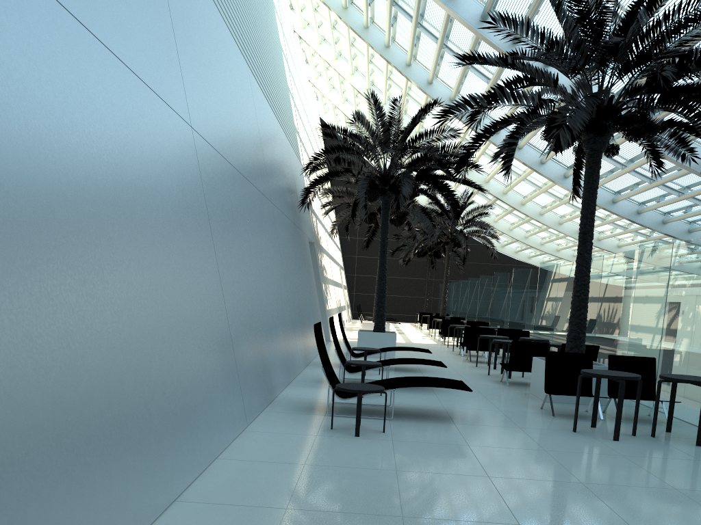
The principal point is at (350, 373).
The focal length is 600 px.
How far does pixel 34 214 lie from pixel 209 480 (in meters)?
2.46

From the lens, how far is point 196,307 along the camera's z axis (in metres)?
5.51

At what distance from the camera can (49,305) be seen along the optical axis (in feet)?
9.90

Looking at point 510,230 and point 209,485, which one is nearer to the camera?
point 209,485

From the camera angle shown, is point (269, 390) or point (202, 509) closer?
point (202, 509)

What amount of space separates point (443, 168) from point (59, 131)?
11.7m

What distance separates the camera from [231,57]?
947 centimetres

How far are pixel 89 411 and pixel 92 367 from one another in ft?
0.88

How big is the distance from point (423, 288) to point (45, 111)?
3756 cm

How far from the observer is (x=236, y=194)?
321 inches

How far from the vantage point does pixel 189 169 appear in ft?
19.7

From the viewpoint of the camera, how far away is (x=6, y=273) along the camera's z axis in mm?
2702

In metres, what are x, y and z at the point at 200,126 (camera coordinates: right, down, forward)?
(-1.69, -2.80, 6.75)

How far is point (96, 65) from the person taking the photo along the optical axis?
409 centimetres

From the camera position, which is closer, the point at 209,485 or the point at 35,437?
the point at 35,437

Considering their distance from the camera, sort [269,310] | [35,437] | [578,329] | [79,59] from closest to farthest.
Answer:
1. [35,437]
2. [79,59]
3. [269,310]
4. [578,329]

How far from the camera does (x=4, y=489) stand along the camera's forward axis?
2.46 metres

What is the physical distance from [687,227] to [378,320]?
1275cm

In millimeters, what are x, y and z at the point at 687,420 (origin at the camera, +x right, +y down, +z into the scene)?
(4845, 681, 8578)

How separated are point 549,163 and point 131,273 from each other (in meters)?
19.9

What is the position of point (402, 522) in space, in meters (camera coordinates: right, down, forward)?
(0.36, 1.03, 4.12)

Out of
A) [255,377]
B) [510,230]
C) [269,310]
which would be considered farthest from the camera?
[510,230]

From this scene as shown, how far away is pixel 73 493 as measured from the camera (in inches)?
117
